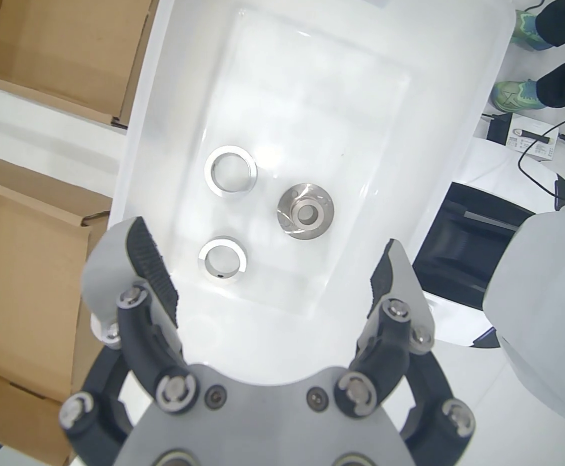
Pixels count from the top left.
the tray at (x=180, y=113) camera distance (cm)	22.0
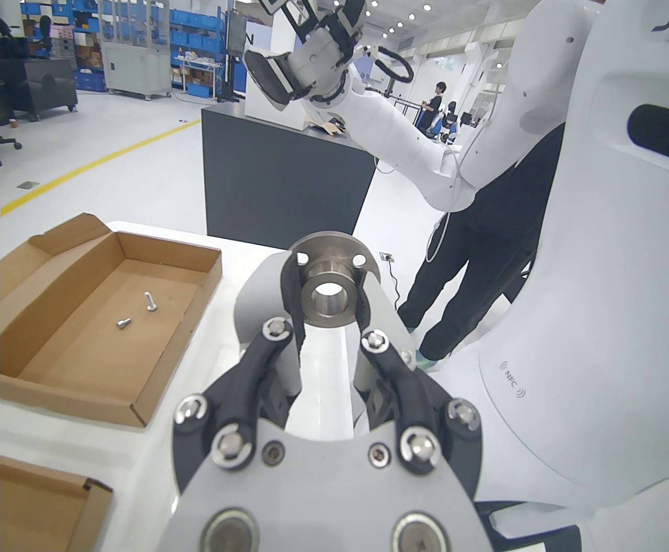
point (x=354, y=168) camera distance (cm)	108.6
